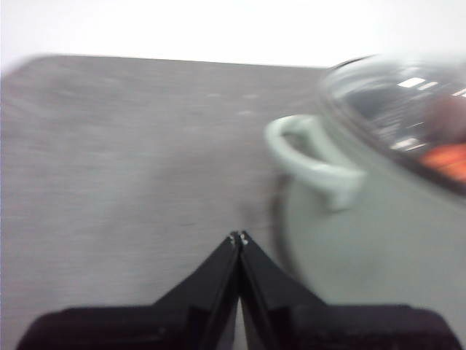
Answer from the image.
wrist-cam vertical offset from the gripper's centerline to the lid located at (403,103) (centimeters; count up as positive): 2.7
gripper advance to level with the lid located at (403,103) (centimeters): 19.3
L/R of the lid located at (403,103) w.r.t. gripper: right
